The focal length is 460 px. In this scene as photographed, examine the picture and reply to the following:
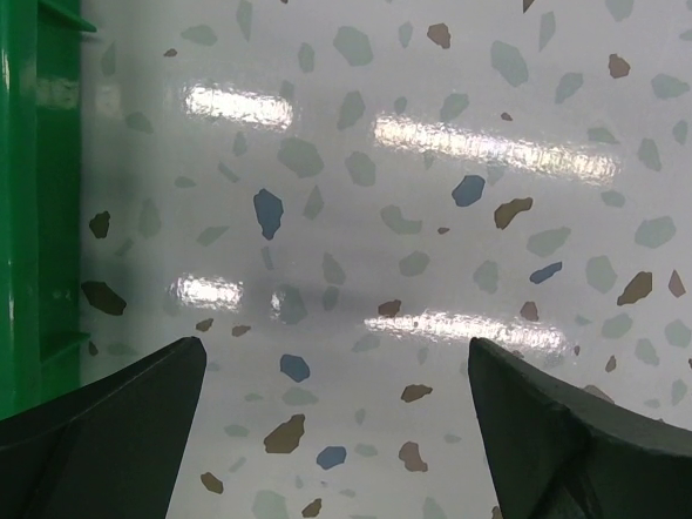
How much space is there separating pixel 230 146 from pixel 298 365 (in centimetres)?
10.4

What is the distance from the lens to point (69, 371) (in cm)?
20.4

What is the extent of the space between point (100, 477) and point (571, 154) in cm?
20.5

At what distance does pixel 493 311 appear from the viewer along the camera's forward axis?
0.699 ft

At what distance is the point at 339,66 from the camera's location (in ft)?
0.630

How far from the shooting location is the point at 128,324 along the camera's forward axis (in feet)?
0.694

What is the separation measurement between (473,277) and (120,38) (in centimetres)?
18.1

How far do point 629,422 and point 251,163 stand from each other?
0.166m

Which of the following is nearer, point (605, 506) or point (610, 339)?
point (605, 506)

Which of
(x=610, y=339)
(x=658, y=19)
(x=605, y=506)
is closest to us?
(x=605, y=506)

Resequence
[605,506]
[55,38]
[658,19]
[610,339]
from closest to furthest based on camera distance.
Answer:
[605,506], [55,38], [658,19], [610,339]

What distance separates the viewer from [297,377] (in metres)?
0.218

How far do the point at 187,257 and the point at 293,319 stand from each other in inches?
2.18

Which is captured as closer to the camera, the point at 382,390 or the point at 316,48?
the point at 316,48

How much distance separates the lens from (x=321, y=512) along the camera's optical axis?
23.2 centimetres

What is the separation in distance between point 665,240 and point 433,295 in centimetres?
11.2

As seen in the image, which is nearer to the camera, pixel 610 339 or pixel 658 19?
pixel 658 19

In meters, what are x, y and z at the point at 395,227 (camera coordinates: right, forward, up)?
(0.022, 0.205, 0.014)

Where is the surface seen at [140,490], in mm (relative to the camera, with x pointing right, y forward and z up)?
(-47, 104, -53)

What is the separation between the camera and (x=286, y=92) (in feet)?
0.636

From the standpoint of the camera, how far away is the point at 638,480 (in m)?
0.059

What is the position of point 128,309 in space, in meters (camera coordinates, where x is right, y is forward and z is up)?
(-0.099, 0.210, -0.023)

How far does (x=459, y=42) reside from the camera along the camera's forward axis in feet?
0.626
